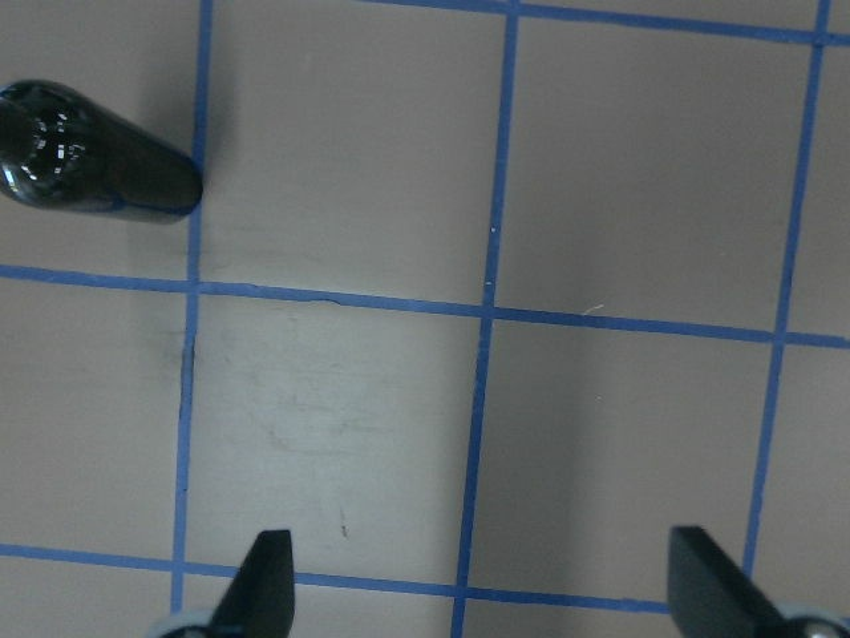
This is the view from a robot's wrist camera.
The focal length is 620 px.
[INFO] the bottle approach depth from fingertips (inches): 7.5
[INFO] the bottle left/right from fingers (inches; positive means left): 8.2
